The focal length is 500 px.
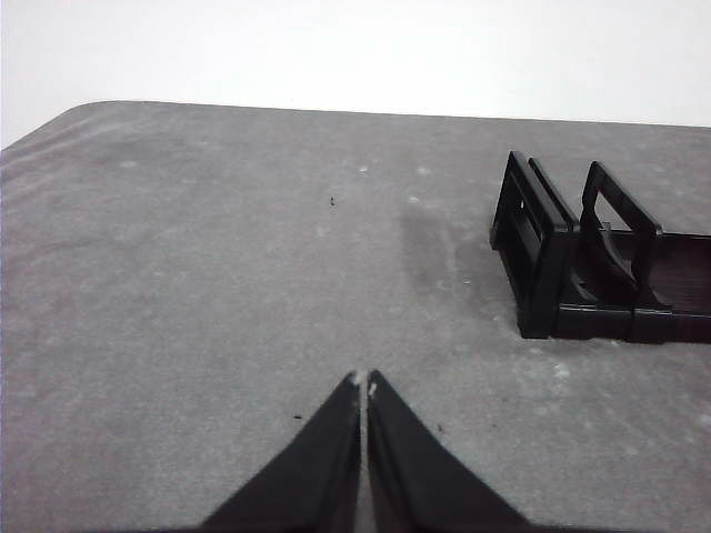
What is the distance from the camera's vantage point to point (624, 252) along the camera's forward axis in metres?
0.392

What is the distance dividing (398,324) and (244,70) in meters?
0.505

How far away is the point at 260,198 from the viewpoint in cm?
46.6

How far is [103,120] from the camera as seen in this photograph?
627 millimetres

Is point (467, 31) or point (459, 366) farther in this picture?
point (467, 31)

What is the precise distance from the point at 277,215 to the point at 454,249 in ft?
0.508

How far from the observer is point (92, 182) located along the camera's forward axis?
0.476m

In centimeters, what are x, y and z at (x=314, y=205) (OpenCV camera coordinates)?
(-4.5, -5.5, 45.7)

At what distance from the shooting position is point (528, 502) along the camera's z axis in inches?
8.77

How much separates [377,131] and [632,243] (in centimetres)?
34.6

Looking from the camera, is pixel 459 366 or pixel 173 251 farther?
pixel 173 251

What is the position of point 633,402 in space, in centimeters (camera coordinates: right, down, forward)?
(14.6, 7.4, 27.5)

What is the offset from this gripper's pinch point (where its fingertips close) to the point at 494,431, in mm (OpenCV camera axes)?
(65, 53, 131)

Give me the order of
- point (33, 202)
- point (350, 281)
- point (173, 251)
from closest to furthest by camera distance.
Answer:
point (350, 281) → point (173, 251) → point (33, 202)

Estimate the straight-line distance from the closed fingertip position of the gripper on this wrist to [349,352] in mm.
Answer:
175

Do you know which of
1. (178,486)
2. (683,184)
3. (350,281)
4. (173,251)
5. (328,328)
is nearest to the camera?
(178,486)

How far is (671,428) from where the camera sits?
26.1 cm

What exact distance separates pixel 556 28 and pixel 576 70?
0.063 metres

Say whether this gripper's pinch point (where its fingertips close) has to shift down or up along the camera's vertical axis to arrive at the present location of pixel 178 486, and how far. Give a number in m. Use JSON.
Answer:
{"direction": "down", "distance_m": 0.067}

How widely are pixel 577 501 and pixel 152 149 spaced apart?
518mm

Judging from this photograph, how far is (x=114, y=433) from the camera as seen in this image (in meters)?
0.243

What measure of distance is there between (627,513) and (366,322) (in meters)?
0.168

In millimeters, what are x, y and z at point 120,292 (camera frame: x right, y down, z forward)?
(-162, 17, 337)

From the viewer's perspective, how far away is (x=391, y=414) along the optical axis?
0.098 meters

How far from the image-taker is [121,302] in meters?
0.328

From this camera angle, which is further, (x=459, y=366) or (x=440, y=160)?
(x=440, y=160)

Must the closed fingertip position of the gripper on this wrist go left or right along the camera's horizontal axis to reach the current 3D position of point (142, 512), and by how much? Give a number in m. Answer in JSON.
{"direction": "left", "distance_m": 0.093}
